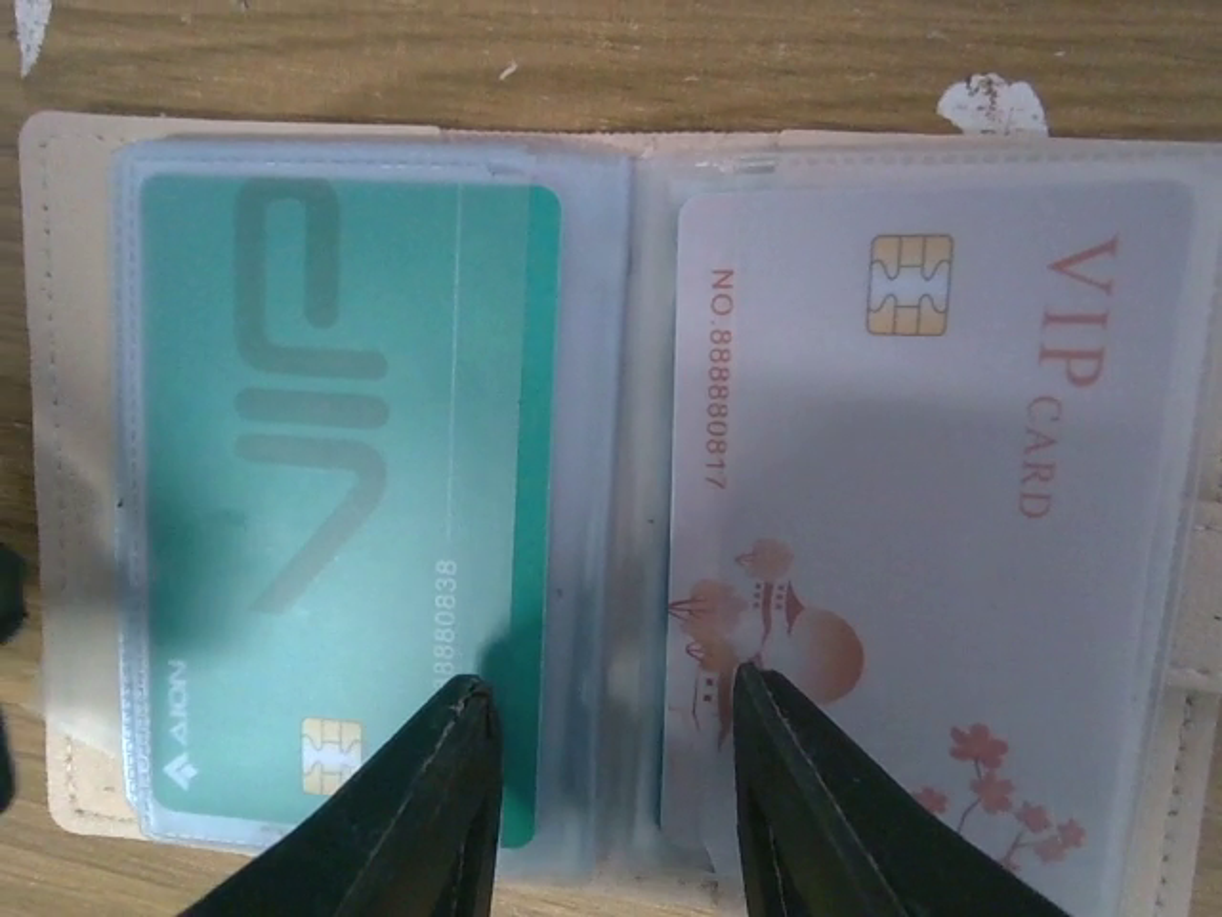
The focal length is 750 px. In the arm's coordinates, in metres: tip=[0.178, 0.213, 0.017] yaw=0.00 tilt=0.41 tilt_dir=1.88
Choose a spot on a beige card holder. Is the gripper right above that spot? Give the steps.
Beige card holder: at (65, 148)
Going straight down, the gripper lands at: (621, 706)
Gap right in the image ≈ -0.081 m
Gap up in the image ≈ 0.078 m
Image right, in the arm's axes = (cos(yaw), sin(yaw)) = (cos(0.00), sin(0.00)) = (1.000, 0.000)
Image up, in the arm's axes = (-sin(yaw), cos(yaw)) = (0.000, 1.000)
Move = gap right · image right + gap up · image up = -0.081 · (1.000, 0.000) + 0.078 · (0.000, 1.000) = (-0.081, 0.078) m
Target = tip + move = (0.178, 0.213) + (-0.081, 0.078) = (0.097, 0.291) m
Length of the move = √((-0.081)² + 0.078²) = 0.112 m
Lined up (within 0.02 m)? 0.112 ≥ 0.02, so no
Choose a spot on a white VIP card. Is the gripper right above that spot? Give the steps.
White VIP card: at (936, 383)
Going straight down, the gripper lands at: (621, 706)
Gap right in the image ≈ 0.038 m
Gap up in the image ≈ 0.042 m
Image right, in the arm's axes = (cos(yaw), sin(yaw)) = (cos(0.00), sin(0.00)) = (1.000, 0.000)
Image up, in the arm's axes = (-sin(yaw), cos(yaw)) = (0.000, 1.000)
Move = gap right · image right + gap up · image up = 0.038 · (1.000, 0.000) + 0.042 · (0.000, 1.000) = (0.038, 0.042) m
Target = tip + move = (0.178, 0.213) + (0.038, 0.042) = (0.216, 0.255) m
Length of the move = √(0.038² + 0.042²) = 0.057 m
Lined up (within 0.02 m)? 0.057 ≥ 0.02, so no
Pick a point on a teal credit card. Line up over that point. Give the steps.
Teal credit card: at (337, 344)
Going straight down, the gripper lands at: (621, 706)
Gap right in the image ≈ -0.035 m
Gap up in the image ≈ 0.048 m
Image right, in the arm's axes = (cos(yaw), sin(yaw)) = (cos(0.00), sin(0.00)) = (1.000, 0.000)
Image up, in the arm's axes = (-sin(yaw), cos(yaw)) = (0.000, 1.000)
Move = gap right · image right + gap up · image up = -0.035 · (1.000, 0.000) + 0.048 · (0.000, 1.000) = (-0.035, 0.048) m
Target = tip + move = (0.178, 0.213) + (-0.035, 0.048) = (0.143, 0.261) m
Length of the move = √((-0.035)² + 0.048²) = 0.059 m
Lined up before moving (within 0.02 m)? 0.059 ≥ 0.02, so no
